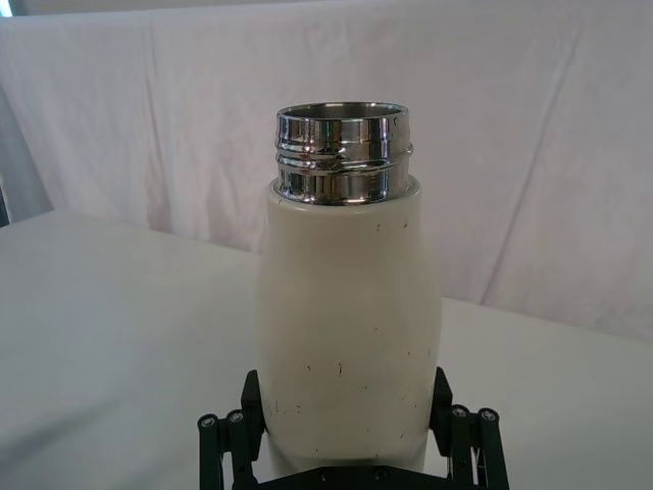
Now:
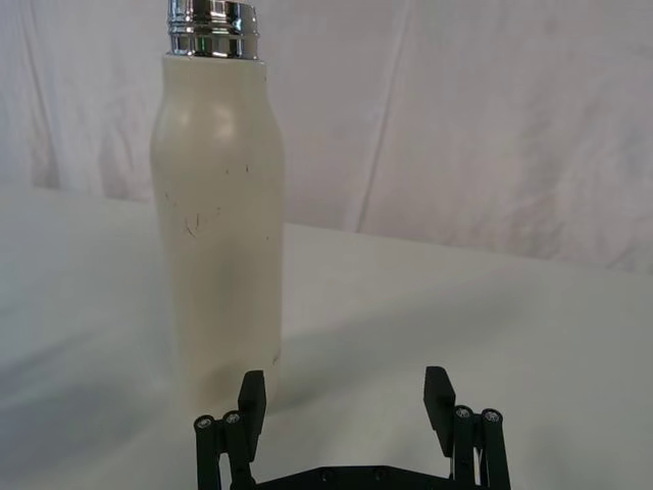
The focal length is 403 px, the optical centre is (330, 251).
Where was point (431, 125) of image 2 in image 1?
[595, 181]
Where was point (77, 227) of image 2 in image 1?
[182, 283]
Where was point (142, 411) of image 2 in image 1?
out of view
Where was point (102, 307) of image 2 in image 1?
[202, 409]
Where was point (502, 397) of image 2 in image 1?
out of view
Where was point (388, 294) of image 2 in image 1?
[541, 420]
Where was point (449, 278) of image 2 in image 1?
[624, 397]
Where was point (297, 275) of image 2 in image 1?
hidden
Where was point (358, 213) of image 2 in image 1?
[487, 279]
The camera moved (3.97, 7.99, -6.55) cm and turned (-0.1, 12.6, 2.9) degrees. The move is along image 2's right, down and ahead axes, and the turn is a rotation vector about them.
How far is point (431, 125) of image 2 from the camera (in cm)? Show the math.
In image 1: (595, 181)
Lens distortion: small
With the camera's turn undone = (595, 181) rotated by (0.1, -12.6, -2.9) degrees = (479, 178)
Disparity in y = 178 - 125 = 53 px
Pixels from centre = 178 - 251 = -73 px
Depth = (focal length * move down - pixels from centre * move ahead) / disparity = (403 * 7.99 - (-73) * (-6.55)) / 53 = (3219.97 - 478.15) / 53 = 2741.82 / 53 = 51.7 cm
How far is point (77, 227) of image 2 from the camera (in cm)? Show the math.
In image 1: (182, 283)
Lens distortion: small
With the camera's turn undone = (182, 283) rotated by (0.1, -12.6, -2.9) degrees = (73, 297)
Disparity in y = 297 - 227 = 70 px
Pixels from centre = 297 - 251 = 46 px
Depth = (focal length * move down - pixels from centre * move ahead) / disparity = (403 * 7.99 - 46 * (-6.55)) / 70 = (3219.97 - (-301.3)) / 70 = 3521.27 / 70 = 50.3 cm
